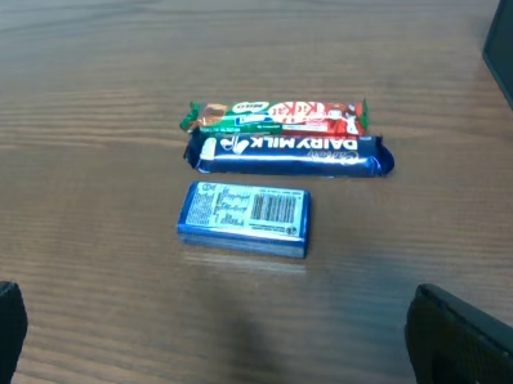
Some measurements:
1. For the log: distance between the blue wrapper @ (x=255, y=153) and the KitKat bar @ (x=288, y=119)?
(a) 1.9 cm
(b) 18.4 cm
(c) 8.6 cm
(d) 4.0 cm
(d) 4.0 cm
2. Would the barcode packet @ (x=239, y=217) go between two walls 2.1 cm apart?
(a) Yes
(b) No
(b) No
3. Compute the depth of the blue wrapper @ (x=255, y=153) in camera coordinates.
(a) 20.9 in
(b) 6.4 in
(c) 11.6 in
(c) 11.6 in
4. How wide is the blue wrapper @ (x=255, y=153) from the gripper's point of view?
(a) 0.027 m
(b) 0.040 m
(a) 0.027 m
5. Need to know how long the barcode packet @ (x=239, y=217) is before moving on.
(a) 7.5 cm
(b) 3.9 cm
(a) 7.5 cm
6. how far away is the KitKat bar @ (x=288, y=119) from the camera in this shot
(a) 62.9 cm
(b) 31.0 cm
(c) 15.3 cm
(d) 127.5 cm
(b) 31.0 cm
